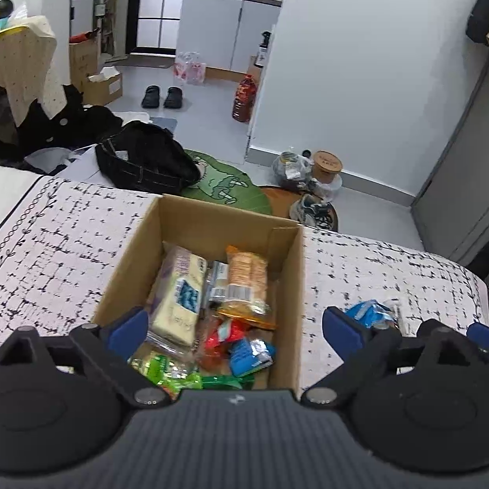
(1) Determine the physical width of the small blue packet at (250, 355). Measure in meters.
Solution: Just about 0.043m.
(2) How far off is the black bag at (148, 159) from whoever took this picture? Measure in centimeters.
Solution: Approximately 96.6cm.
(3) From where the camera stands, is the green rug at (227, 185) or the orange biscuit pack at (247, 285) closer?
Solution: The orange biscuit pack is nearer.
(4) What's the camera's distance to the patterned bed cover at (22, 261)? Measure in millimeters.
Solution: I'd say 313mm.
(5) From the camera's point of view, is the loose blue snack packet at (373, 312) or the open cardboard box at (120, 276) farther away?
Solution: The loose blue snack packet, by depth.
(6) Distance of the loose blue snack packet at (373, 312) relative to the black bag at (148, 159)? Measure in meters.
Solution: Somewhere around 0.888m.
